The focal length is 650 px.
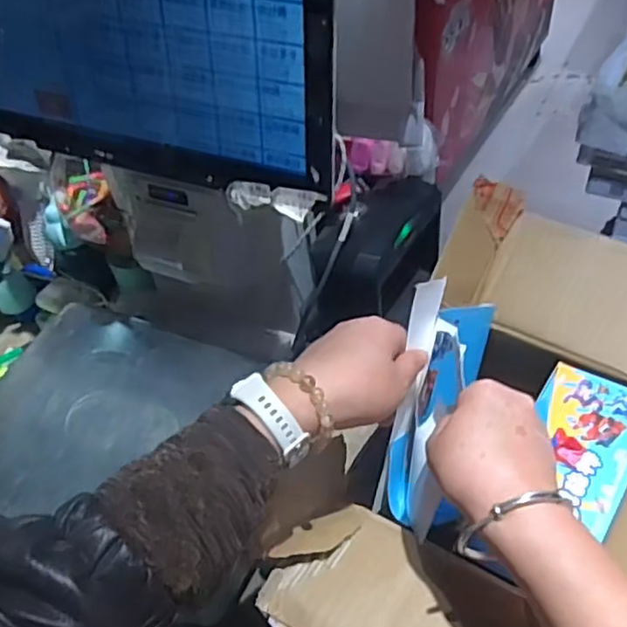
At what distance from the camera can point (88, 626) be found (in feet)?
0.962

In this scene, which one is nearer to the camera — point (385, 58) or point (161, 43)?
point (161, 43)

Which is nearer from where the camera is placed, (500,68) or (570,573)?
(570,573)

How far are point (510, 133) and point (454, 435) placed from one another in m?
2.631

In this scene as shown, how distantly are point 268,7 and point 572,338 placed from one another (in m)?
0.353

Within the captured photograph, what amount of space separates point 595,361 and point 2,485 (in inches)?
22.30

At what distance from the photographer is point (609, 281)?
22.04 inches

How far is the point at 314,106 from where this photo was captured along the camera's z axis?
18.50 inches

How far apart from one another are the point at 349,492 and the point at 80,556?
0.771 ft

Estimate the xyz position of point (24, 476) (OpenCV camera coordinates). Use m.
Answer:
(-0.283, 0.165, 0.630)

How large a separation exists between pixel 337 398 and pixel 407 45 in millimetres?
346

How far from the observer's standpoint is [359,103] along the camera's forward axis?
0.616 meters

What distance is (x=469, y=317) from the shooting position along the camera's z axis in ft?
1.838

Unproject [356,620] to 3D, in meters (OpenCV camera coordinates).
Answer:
(0.030, 0.210, 0.411)

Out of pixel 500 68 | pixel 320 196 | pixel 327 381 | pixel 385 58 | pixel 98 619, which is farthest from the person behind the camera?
pixel 500 68

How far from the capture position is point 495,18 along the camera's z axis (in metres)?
2.254

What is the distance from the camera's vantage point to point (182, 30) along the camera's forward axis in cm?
49.5

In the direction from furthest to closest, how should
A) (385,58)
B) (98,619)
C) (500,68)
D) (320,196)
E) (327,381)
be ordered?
(500,68), (385,58), (320,196), (327,381), (98,619)

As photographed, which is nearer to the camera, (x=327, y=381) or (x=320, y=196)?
(x=327, y=381)

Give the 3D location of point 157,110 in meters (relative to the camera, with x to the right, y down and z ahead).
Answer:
(-0.120, -0.151, 0.542)

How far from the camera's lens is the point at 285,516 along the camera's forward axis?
44.1 cm

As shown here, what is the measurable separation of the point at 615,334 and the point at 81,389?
0.530 meters

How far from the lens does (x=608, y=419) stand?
19.89 inches
